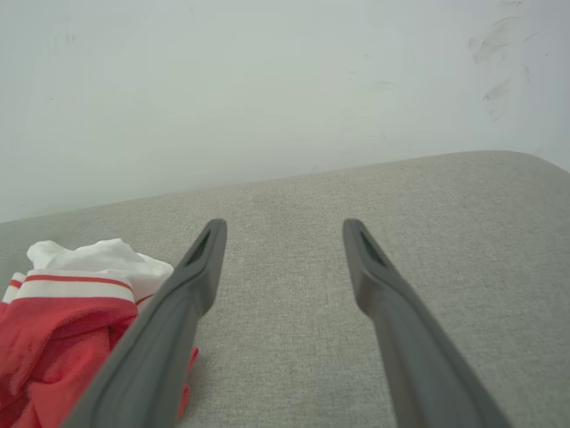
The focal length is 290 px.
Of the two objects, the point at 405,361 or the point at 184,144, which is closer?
the point at 405,361

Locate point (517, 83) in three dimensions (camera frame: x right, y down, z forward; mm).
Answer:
(426, -239, 516)

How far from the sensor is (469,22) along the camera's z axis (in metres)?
0.465

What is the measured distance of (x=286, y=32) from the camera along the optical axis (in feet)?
1.592

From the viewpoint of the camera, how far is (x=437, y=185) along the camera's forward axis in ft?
1.161

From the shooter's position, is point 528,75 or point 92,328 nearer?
point 92,328

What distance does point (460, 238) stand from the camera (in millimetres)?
276

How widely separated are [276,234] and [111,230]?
0.238 m

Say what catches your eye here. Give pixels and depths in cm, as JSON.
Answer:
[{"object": "garment", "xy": [56, 332], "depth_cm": 14.5}]

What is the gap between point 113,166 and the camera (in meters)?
0.651

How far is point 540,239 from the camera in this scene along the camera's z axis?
0.856 feet

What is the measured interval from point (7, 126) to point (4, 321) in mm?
710

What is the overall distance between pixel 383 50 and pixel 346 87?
0.085m

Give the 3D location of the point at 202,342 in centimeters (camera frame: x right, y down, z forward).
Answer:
(-6.6, 10.2, 22.8)

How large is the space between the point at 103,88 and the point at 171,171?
20.7 cm

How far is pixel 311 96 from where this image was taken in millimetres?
546

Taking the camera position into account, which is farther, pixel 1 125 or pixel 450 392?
pixel 1 125

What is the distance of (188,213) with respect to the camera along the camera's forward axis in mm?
392
